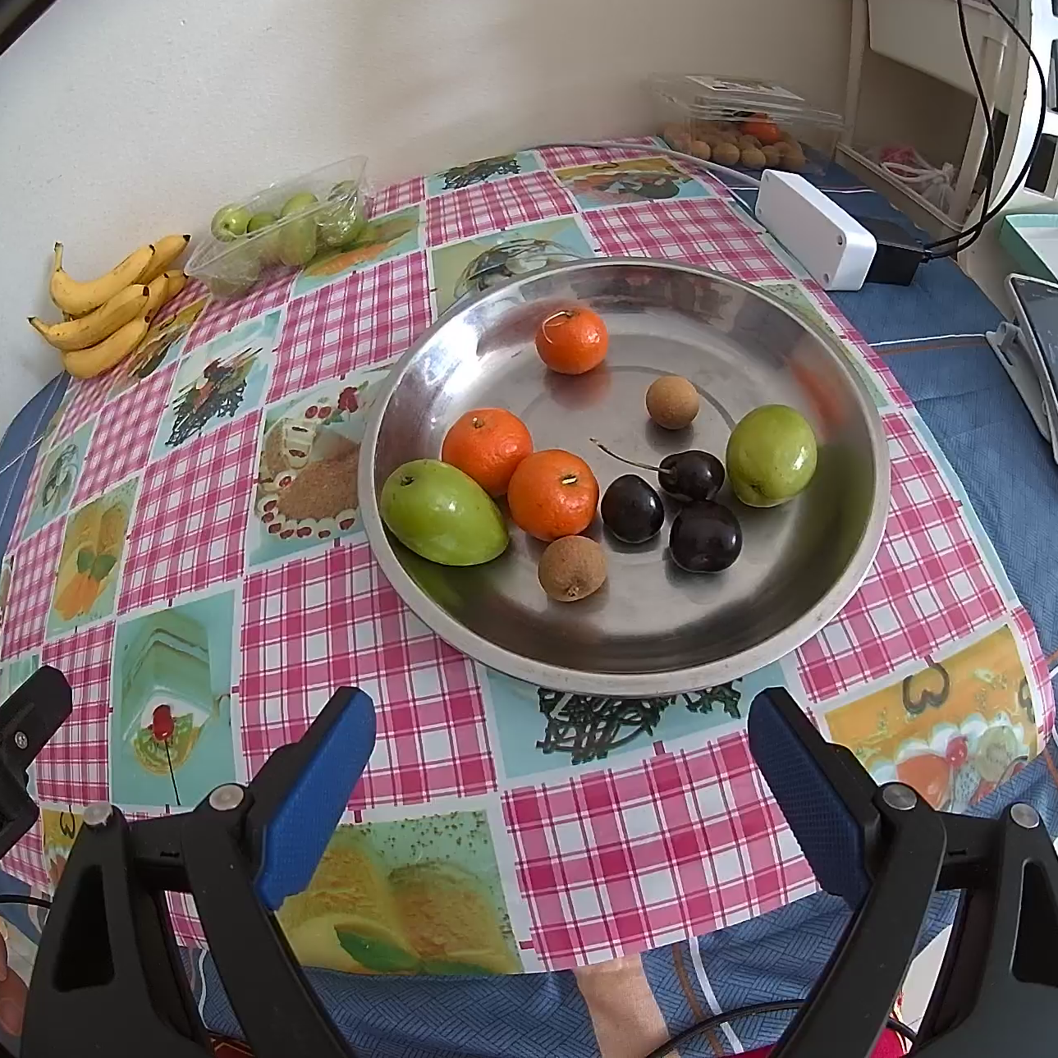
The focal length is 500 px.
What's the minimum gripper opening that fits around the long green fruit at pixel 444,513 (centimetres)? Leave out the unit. 3.6
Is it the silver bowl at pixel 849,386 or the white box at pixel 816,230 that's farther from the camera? white box
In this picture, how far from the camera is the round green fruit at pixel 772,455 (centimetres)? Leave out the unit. 18.7
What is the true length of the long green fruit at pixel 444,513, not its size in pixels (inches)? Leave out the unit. 2.1
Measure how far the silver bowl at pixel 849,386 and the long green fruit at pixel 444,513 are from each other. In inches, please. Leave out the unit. 7.5
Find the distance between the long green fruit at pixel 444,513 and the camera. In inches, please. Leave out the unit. 7.3
